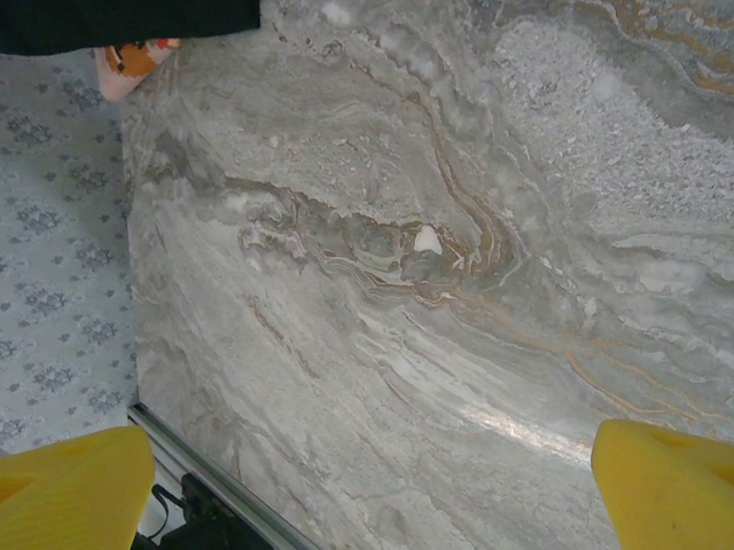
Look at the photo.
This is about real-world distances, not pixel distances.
est. distance the point at <716, 351> to the point at <218, 285>: 16.7in
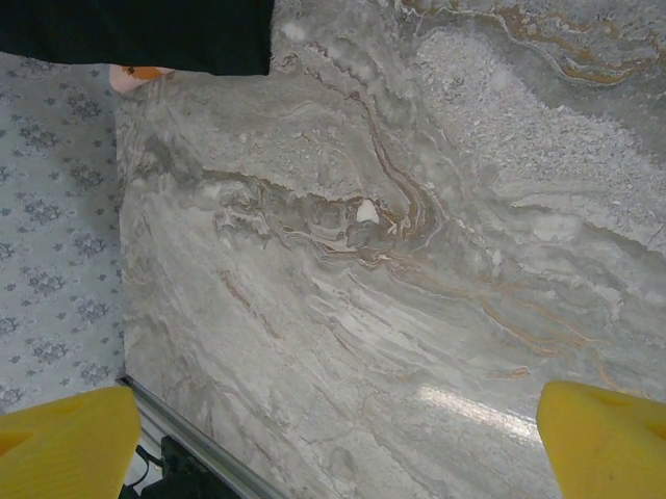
est. distance the point at <224, 238> to the point at <61, 20>: 9.9in
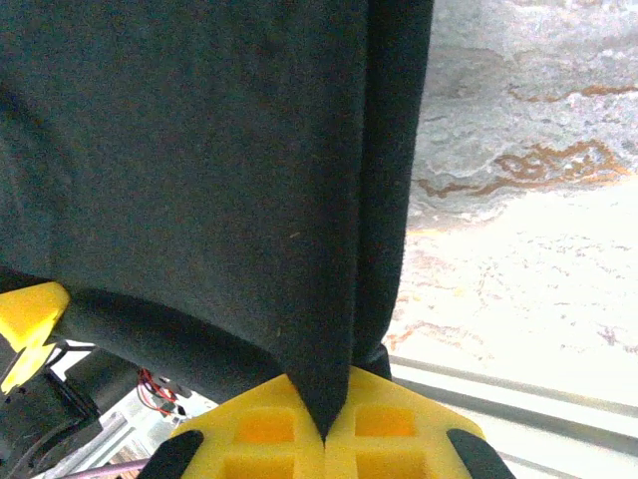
est. distance the point at <116, 297> to the point at <310, 325>: 6.4in
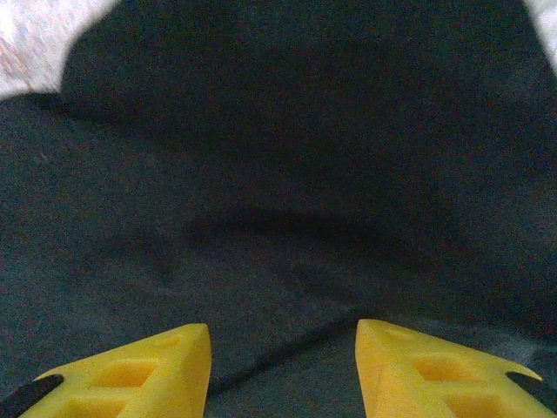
est. distance the point at <311, 247> to the point at <96, 168>: 3.3in
